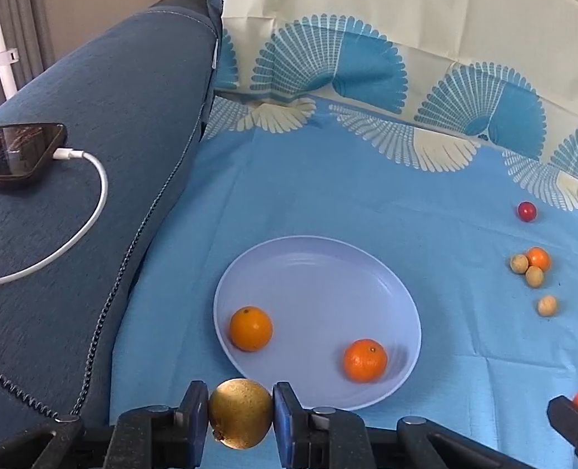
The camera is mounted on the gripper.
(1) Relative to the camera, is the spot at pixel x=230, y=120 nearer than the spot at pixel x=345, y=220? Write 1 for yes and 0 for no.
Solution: 0
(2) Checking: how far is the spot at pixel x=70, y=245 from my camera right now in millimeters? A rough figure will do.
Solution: 224
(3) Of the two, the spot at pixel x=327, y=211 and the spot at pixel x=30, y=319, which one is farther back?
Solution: spot at pixel x=327, y=211
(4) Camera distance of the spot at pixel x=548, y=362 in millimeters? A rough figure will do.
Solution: 377
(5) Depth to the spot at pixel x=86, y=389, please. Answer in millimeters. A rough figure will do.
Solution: 251
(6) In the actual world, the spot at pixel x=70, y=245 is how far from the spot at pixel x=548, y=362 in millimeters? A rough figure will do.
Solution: 468
